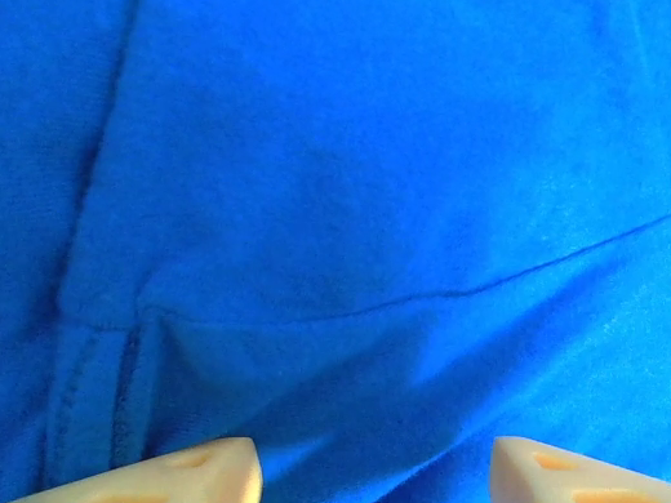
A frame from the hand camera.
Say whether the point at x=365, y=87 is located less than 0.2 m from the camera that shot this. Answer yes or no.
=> yes
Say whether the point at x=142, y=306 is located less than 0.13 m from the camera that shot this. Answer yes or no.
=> yes
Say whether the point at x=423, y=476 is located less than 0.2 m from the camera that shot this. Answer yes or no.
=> yes
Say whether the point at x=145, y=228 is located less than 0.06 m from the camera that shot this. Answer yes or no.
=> no
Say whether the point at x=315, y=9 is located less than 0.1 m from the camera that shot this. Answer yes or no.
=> yes
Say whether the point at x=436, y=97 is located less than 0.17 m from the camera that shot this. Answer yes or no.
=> yes
